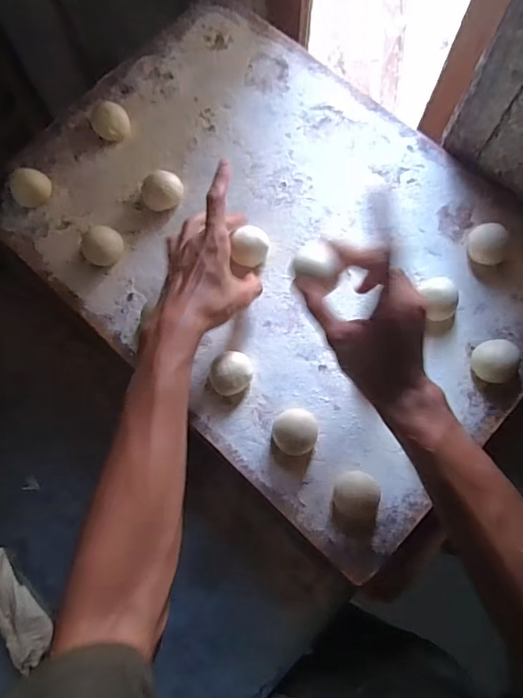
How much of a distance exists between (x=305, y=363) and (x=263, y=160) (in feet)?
0.81

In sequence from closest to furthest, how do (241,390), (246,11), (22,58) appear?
(241,390), (246,11), (22,58)

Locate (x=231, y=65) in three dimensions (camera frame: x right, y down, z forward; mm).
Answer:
(-38, -352, 611)

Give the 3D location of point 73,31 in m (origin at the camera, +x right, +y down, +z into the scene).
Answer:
(-0.417, -0.702, 1.089)

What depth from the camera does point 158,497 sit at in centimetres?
35.4

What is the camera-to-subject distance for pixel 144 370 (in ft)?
1.29

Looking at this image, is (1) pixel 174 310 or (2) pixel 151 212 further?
(2) pixel 151 212

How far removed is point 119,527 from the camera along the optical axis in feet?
1.09

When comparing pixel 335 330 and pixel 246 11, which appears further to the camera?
pixel 246 11

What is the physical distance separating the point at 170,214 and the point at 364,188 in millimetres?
224

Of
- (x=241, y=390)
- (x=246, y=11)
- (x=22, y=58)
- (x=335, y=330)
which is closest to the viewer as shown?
(x=335, y=330)

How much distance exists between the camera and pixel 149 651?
1.035 ft

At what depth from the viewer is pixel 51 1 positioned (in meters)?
1.06

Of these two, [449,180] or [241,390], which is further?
[449,180]

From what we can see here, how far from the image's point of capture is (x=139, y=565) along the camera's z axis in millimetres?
332

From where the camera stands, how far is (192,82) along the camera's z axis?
0.60 metres

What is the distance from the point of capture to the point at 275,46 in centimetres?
61.7

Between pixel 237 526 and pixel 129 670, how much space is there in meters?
0.31

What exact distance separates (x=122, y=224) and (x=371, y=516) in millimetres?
415

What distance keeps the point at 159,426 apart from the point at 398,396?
19.0 centimetres

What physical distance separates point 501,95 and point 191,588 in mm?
624

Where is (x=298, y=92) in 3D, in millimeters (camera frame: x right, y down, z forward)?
(45, -308, 591)

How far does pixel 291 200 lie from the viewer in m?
0.55
